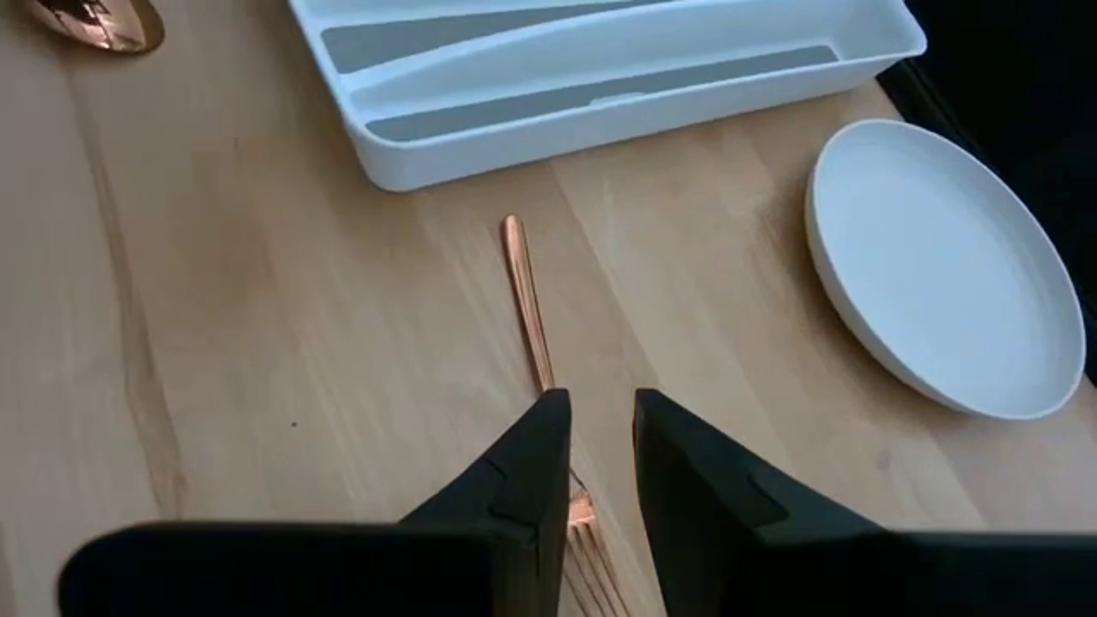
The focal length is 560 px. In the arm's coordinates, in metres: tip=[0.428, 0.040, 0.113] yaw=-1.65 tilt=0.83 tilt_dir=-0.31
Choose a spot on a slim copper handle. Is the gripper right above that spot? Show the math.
Slim copper handle: pixel (516, 249)
Spot straight below the gripper: (502, 490)
Gap right in the picture ≈ 0.002 m
Gap up in the picture ≈ 0.108 m
Picture right, in the arm's axes = (cos(yaw), sin(yaw)) = (cos(-1.65), sin(-1.65)) = (-0.079, -0.997)
Picture up, in the arm's axes = (-sin(yaw), cos(yaw)) = (0.997, -0.079)
Move = gap right · picture right + gap up · picture up = 0.002 · (-0.079, -0.997) + 0.108 · (0.997, -0.079) = (0.108, -0.011) m
Goal = tip + move = (0.428, 0.040) + (0.108, -0.011) = (0.536, 0.029) m
Distance to move = √(0.108² + (-0.011)²) = 0.109 m
Lined up (within 0.02 m)? 0.109 ≥ 0.02, so no
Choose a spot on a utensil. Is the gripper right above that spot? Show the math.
Utensil: pixel (112, 24)
Spot straight below the gripper: (502, 490)
Gap right in the picture ≈ -0.183 m
Gap up in the picture ≈ 0.187 m
Picture right, in the arm's axes = (cos(yaw), sin(yaw)) = (cos(-1.65), sin(-1.65)) = (-0.079, -0.997)
Picture up, in the arm's axes = (-sin(yaw), cos(yaw)) = (0.997, -0.079)
Move = gap right · picture right + gap up · picture up = -0.183 · (-0.079, -0.997) + 0.187 · (0.997, -0.079) = (0.201, 0.168) m
Goal = tip + move = (0.428, 0.040) + (0.201, 0.168) = (0.629, 0.208) m
Distance to move = √(0.201² + 0.168²) = 0.262 m
Lined up (within 0.02 m)? 0.262 ≥ 0.02, so no
